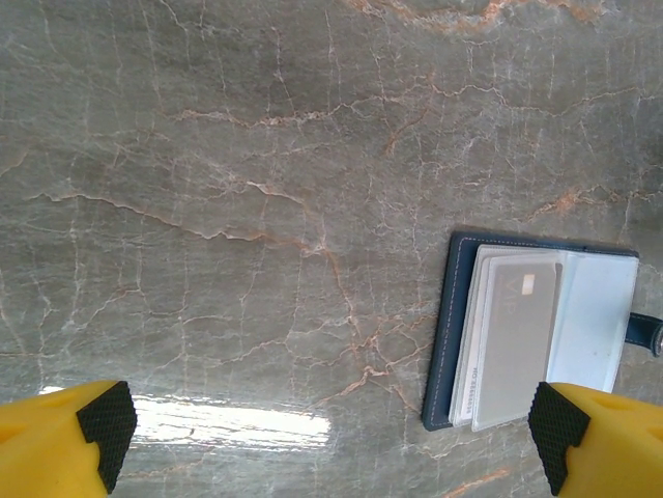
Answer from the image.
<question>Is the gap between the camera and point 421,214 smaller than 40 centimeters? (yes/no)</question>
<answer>Yes.</answer>
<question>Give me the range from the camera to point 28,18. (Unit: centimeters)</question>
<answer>12.0</answer>
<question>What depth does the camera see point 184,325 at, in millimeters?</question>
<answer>154</answer>
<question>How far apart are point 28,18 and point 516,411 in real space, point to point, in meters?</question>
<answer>0.274</answer>
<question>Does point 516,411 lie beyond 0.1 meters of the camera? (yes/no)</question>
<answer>Yes.</answer>
